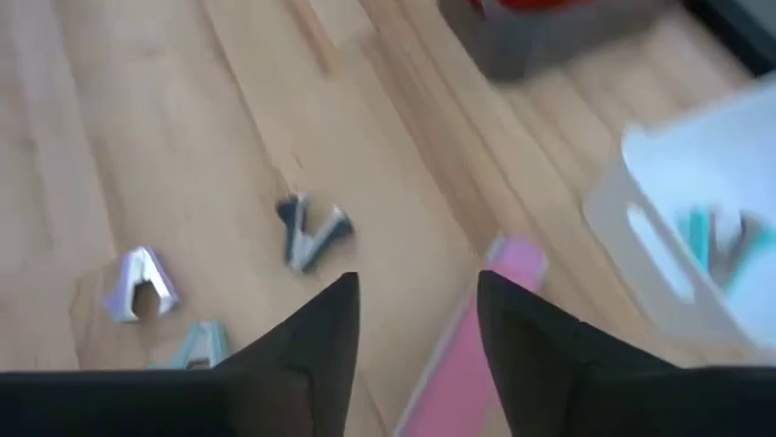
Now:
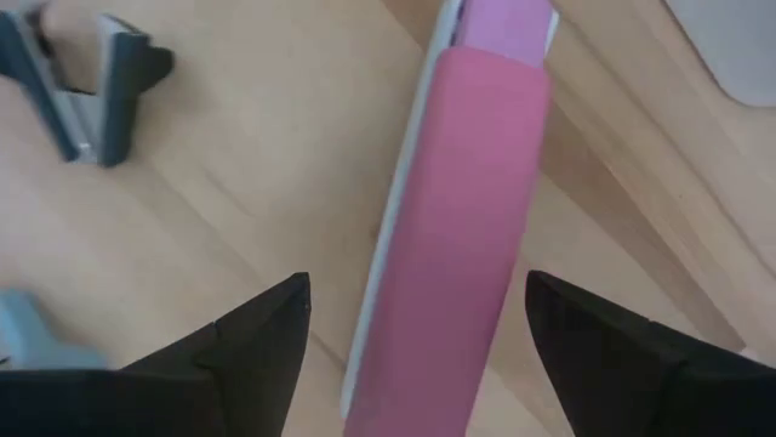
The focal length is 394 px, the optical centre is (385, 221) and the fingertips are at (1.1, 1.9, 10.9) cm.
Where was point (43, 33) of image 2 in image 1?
[304, 207]
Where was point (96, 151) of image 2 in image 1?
[301, 264]
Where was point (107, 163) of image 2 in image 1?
[303, 271]
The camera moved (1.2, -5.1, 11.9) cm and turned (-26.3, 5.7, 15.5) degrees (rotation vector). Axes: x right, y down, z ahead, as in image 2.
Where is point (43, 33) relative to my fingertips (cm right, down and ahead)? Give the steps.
Match in image 1: (304, 207)
Lens distortion: small
Corrected for the turn = (304, 207) rotated by (26.3, -5.7, -15.5) degrees = (221, 41)
Shift in x = 221 - 43 = 178 px
Pixels from centre = 221 - 385 = -164 px
Depth = (focal length × move right - pixels from centre × move ahead) / shift = (394 × 1.2 - (-164) × 11.9) / 178 = (472.8 - (-1951.6)) / 178 = 2424.4 / 178 = 13.6 cm
Right of the camera = (x - centre x) × depth / focal length = (43 - 385) × 13.6 / 394 = -11.8 cm
Down from the camera = (y - centre y) × depth / focal length = (33 - 221) × 13.6 / 394 = -6.5 cm
From the fingertips = (right, down, depth) - fingertips = (-11.8, -6.5, 13.6) - (1.1, 1.9, 10.9) = (-12.9, -8.4, 2.7) cm
Between the fingers? no
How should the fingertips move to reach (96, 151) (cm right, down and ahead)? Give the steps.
Match in image 1: (301, 264)
Lens distortion: small
Corrected for the turn = (301, 264) rotated by (26.3, -5.7, -15.5) degrees = (244, 107)
Shift in x = 244 - 96 = 148 px
Pixels from centre = 244 - 385 = -141 px
Depth = (focal length × move right - pixels from centre × move ahead) / shift = (394 × 1.2 - (-141) × 11.9) / 148 = (472.8 - (-1677.9)) / 148 = 2150.7 / 148 = 14.5 cm
Right of the camera = (x - centre x) × depth / focal length = (96 - 385) × 14.5 / 394 = -10.6 cm
Down from the camera = (y - centre y) × depth / focal length = (151 - 221) × 14.5 / 394 = -2.6 cm
From the fingertips = (right, down, depth) - fingertips = (-10.6, -2.6, 14.5) - (1.1, 1.9, 10.9) = (-11.7, -4.5, 3.6) cm
Between the fingers? no
